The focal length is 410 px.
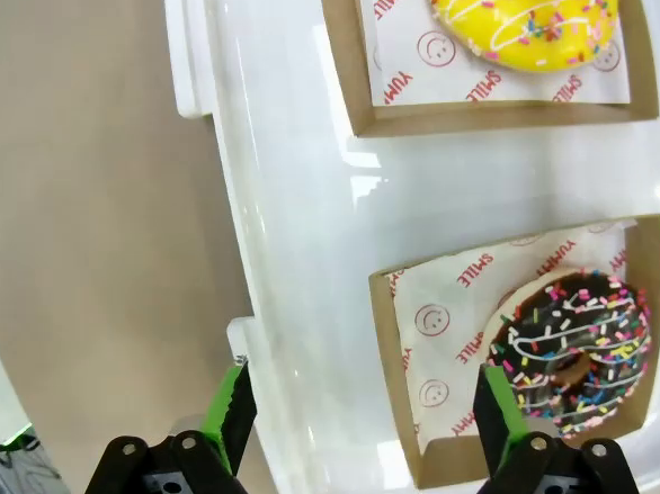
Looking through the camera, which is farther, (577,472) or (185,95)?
(185,95)

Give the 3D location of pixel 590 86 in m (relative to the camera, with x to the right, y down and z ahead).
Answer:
(0.121, -0.077, 0.153)

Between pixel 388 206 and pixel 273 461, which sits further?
pixel 273 461

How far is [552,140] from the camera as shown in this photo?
17.1 centimetres

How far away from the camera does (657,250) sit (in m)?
0.148

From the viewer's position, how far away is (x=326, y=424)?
0.734 ft

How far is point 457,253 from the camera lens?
188mm

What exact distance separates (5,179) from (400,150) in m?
0.266

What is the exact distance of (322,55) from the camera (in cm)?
17.5

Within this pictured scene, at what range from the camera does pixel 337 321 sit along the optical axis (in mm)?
207

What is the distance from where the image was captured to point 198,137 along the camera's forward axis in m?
0.198

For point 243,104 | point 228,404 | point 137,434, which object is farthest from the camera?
point 137,434

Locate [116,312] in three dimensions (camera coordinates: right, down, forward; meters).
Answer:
(-0.135, 0.040, 0.232)

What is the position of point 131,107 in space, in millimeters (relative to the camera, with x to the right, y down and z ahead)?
(-110, -78, 198)

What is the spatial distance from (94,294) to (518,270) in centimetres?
25.0

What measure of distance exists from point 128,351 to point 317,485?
0.149 m

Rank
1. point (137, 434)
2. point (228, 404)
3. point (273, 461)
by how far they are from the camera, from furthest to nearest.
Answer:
point (137, 434) > point (273, 461) > point (228, 404)

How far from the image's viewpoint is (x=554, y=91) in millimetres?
161

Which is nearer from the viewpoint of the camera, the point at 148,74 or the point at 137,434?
the point at 148,74

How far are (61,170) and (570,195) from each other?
28.9cm

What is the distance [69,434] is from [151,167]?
24.9 centimetres

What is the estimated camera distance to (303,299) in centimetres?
20.5

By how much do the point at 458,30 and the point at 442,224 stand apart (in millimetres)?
89
